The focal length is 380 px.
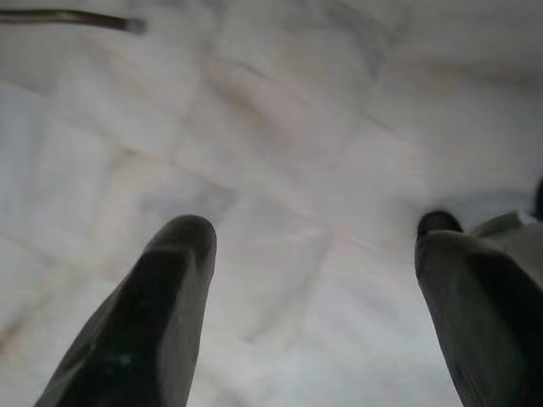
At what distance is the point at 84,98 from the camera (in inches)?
31.06

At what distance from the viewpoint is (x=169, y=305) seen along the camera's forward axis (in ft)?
0.204

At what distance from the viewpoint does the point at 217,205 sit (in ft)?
2.233

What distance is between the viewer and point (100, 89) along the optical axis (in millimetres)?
781

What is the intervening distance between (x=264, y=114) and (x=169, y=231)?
1.924ft

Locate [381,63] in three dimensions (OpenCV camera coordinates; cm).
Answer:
(17.8, -22.7, 60.3)

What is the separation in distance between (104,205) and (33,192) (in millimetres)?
172

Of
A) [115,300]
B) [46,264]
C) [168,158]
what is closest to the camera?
[115,300]

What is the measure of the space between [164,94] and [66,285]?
446 mm

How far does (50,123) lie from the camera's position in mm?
804

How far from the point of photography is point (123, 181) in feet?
2.501

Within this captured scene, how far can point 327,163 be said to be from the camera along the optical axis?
630 millimetres

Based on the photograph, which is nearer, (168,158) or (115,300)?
(115,300)

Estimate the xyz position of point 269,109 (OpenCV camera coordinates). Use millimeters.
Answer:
(-4, -162, 646)

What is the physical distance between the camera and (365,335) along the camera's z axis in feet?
2.085

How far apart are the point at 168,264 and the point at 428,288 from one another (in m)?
0.065

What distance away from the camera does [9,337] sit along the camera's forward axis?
827 mm

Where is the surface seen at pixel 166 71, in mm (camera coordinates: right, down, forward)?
(-205, -257, 731)

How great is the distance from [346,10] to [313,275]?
0.446m

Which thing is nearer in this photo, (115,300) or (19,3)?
(115,300)

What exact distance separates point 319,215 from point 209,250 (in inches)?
21.79

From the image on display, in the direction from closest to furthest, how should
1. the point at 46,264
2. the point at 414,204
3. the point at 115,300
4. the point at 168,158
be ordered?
the point at 115,300
the point at 414,204
the point at 168,158
the point at 46,264

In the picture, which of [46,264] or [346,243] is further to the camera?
[46,264]
